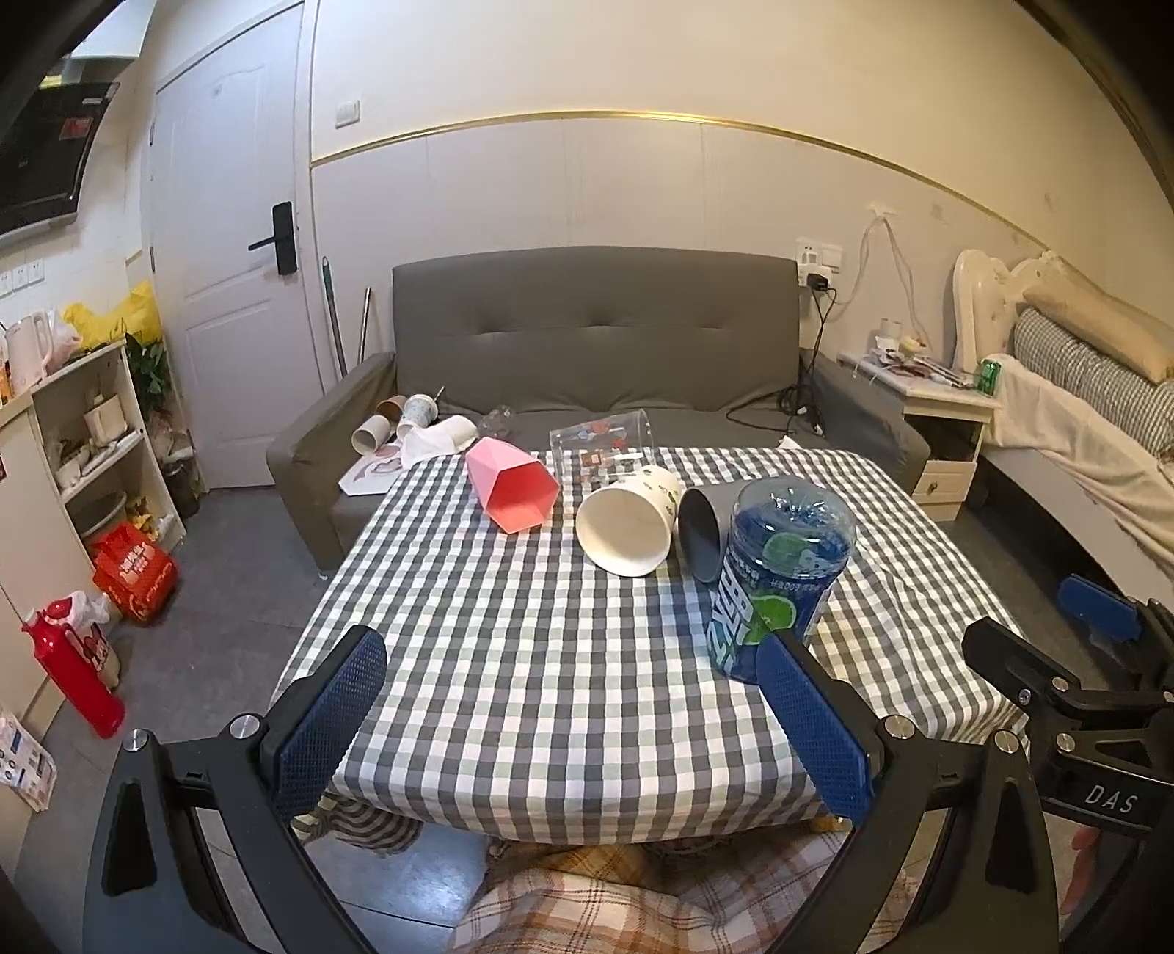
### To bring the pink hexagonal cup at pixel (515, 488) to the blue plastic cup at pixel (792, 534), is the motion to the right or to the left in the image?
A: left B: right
B: right

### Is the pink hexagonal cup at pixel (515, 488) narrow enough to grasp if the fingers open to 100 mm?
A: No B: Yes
B: Yes

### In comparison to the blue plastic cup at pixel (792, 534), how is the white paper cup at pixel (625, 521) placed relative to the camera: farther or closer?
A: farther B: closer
A: farther

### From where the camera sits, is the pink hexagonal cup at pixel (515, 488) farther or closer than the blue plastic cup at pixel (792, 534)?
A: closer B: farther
B: farther

